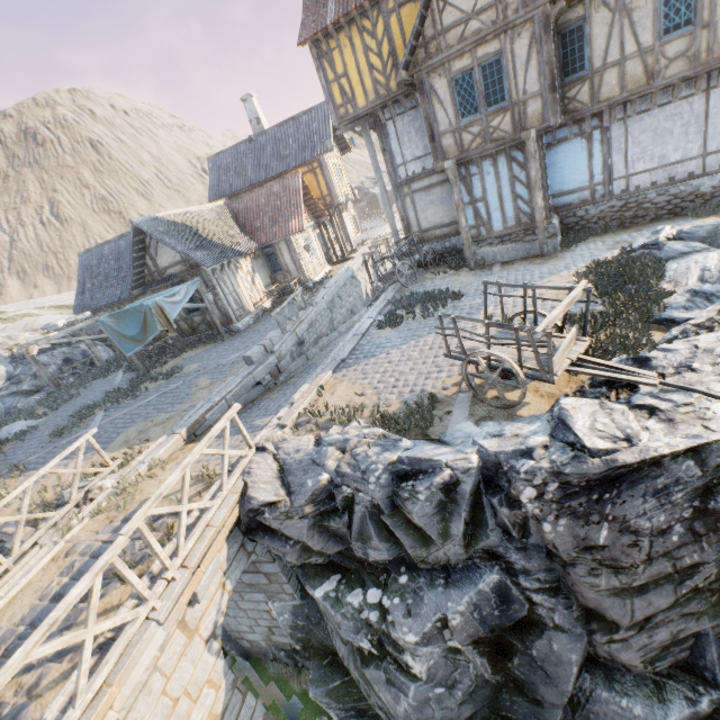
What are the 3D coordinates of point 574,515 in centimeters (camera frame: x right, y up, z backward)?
(292, -213, -491)

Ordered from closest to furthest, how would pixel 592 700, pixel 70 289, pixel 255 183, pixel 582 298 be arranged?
pixel 592 700, pixel 582 298, pixel 255 183, pixel 70 289

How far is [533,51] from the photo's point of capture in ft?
35.0

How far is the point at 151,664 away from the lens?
495cm

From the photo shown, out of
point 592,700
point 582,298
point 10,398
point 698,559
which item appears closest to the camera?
point 698,559

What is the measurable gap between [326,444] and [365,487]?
106 centimetres

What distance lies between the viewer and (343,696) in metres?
7.79

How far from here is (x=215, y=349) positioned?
55.9 feet

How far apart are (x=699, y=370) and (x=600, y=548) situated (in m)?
2.91

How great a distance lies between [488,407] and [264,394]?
8206 millimetres

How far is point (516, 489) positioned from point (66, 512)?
30.7 feet

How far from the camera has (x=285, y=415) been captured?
8664mm

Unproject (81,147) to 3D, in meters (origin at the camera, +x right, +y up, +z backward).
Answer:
(-59.36, 45.21, -76.75)

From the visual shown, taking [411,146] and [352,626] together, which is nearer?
[352,626]

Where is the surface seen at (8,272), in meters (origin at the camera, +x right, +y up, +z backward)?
(-60.30, 14.96, -61.75)

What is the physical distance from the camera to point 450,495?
18.3ft

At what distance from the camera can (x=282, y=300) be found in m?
20.4

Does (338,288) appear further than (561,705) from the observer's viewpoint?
Yes

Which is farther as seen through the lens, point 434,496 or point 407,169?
point 407,169

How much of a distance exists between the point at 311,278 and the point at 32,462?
15642 millimetres

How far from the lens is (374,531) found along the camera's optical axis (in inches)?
247

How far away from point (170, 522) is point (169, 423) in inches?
201

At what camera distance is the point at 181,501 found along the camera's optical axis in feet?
18.7
